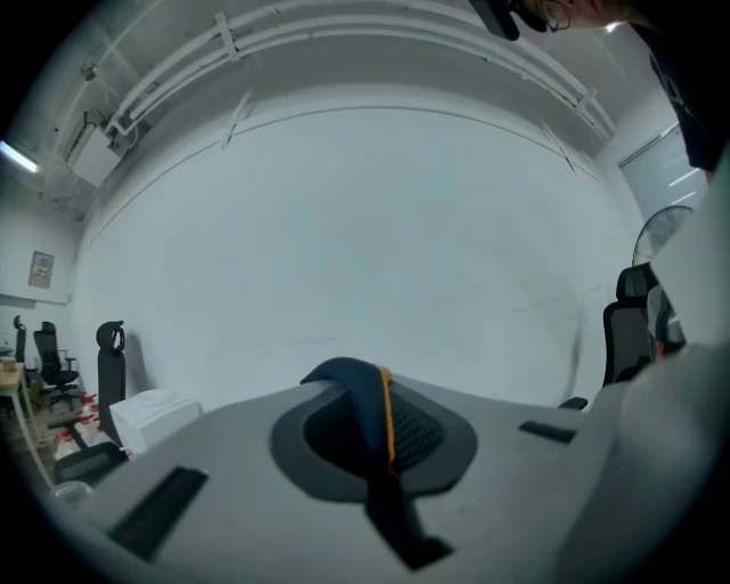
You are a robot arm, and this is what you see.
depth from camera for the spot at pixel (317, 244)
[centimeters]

52.4cm

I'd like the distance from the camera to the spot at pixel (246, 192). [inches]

21.6in

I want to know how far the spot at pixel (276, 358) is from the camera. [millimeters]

476mm

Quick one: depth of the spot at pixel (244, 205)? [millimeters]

540mm

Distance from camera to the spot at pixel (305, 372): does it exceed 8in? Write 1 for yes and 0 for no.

1

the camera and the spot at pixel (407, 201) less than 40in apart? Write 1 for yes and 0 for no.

1

